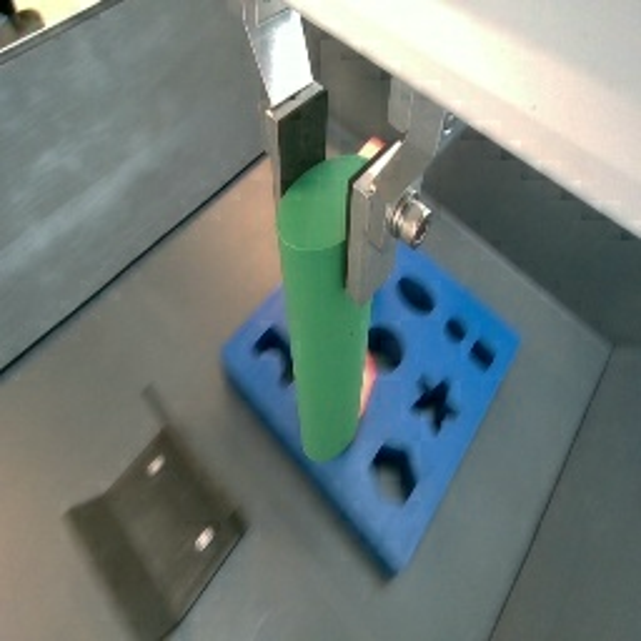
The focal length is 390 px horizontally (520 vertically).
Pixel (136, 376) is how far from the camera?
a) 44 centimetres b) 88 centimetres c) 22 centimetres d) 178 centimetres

a

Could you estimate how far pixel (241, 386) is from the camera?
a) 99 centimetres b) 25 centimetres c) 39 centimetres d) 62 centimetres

c

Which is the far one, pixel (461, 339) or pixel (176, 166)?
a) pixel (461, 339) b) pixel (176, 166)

b

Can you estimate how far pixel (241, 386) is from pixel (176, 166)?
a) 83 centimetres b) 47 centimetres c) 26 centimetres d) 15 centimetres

c

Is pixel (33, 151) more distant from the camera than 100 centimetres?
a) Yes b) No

b

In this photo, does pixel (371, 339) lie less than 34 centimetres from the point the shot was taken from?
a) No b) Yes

a

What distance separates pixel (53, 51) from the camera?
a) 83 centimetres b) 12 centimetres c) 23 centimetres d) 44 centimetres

d

